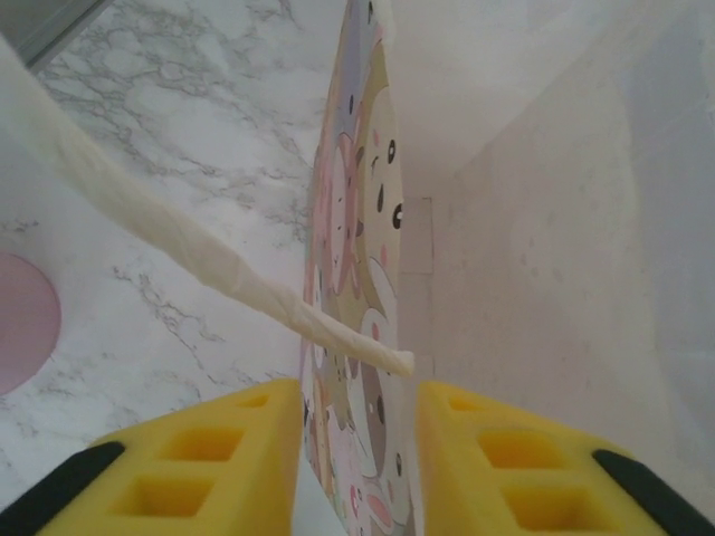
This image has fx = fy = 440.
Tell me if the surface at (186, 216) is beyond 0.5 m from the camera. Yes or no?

no

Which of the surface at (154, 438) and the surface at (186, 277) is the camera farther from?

the surface at (186, 277)

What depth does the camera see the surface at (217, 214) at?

0.351 m

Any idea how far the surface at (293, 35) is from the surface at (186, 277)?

0.242 m

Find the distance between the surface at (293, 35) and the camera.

0.401 m

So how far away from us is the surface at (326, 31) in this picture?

0.409 m

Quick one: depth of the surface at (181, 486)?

0.059 m

